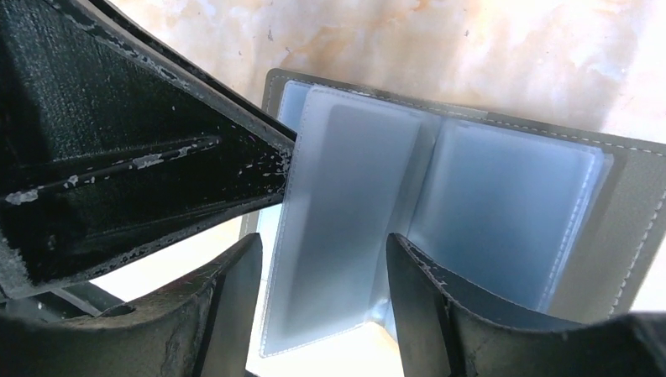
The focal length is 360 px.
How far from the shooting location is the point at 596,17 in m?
0.128

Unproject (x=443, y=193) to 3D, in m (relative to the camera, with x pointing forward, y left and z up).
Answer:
(0.135, -0.041, -0.002)

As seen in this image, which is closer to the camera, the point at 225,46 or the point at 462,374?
the point at 462,374

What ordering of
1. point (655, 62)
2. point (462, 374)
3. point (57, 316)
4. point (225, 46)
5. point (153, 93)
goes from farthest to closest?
point (57, 316)
point (225, 46)
point (655, 62)
point (153, 93)
point (462, 374)

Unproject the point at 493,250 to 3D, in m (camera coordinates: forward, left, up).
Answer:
(0.113, -0.050, -0.019)

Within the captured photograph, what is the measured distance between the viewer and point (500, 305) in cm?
7.7

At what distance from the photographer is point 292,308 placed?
0.131 metres

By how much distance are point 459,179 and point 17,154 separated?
0.124 m

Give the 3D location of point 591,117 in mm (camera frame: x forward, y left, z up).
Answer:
(132, -95, 26)

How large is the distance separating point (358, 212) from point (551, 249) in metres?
0.062

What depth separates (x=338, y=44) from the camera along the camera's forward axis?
16.0cm

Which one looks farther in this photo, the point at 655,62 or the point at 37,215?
the point at 655,62

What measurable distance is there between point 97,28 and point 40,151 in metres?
0.031

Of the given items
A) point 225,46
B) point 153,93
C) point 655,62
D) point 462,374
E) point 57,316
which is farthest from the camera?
point 57,316

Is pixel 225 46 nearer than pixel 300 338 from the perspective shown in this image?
No

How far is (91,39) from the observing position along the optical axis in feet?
0.254

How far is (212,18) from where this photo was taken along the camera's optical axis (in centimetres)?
17.9

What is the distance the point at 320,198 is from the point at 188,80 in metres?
0.054

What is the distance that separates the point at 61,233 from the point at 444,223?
116mm

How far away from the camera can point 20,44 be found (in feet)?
0.240

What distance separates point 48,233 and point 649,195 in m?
0.188

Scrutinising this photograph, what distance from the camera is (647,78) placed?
0.411ft

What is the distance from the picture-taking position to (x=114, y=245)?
0.307ft
